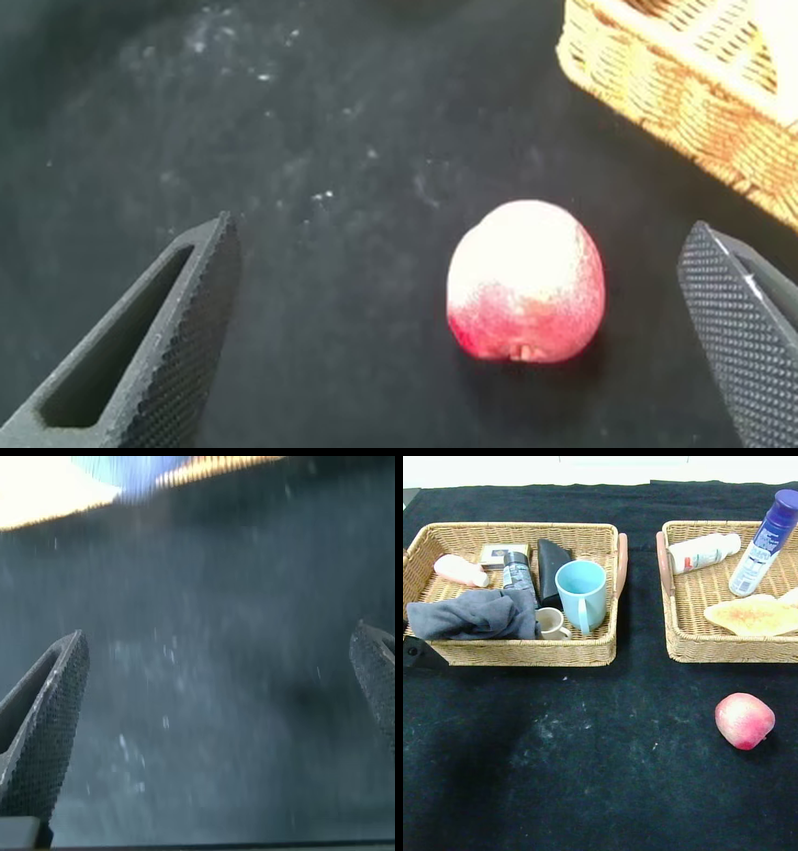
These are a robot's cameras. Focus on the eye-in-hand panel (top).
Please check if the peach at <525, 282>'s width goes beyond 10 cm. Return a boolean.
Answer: False
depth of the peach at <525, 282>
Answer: The camera depth at the peach at <525, 282> is 24.0 cm.
